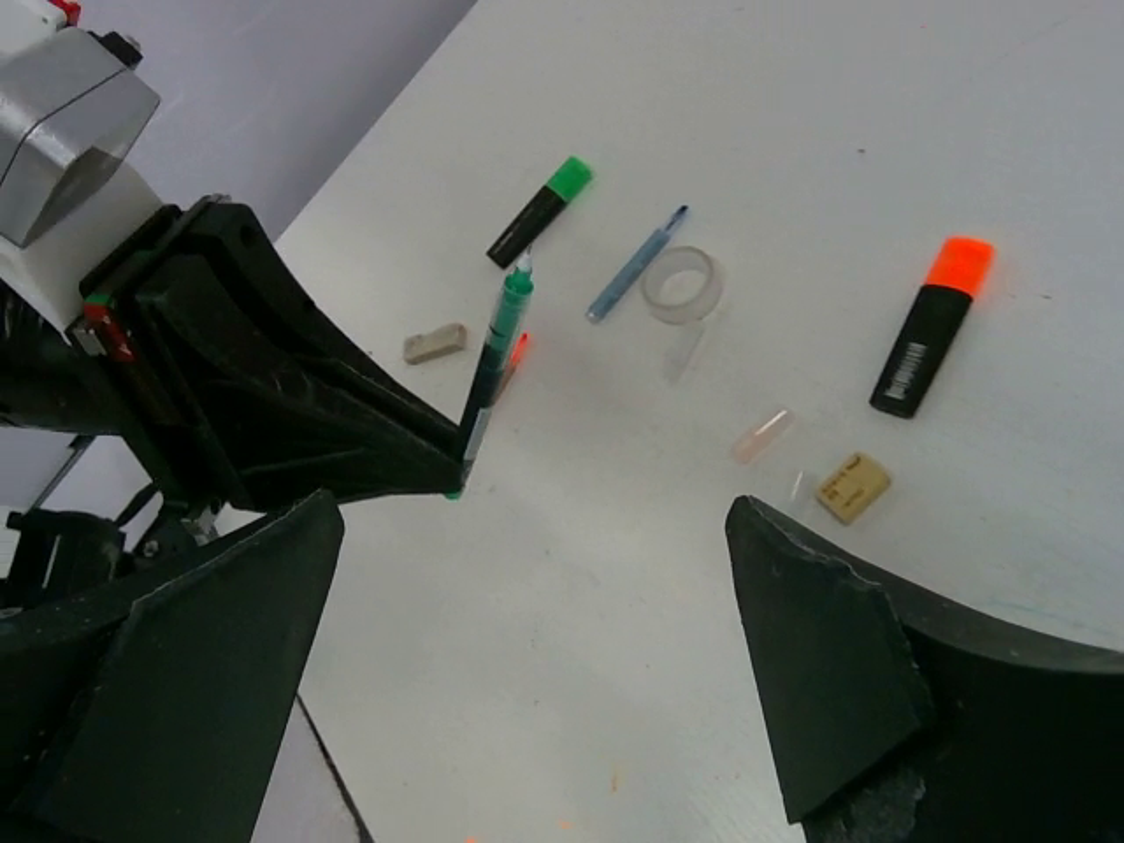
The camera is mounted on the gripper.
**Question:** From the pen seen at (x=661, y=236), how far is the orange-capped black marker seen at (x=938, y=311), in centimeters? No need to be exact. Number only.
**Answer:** 19

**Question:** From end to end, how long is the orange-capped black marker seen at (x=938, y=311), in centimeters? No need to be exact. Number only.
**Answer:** 11

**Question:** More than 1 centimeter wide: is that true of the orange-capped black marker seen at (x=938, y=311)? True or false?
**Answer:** true

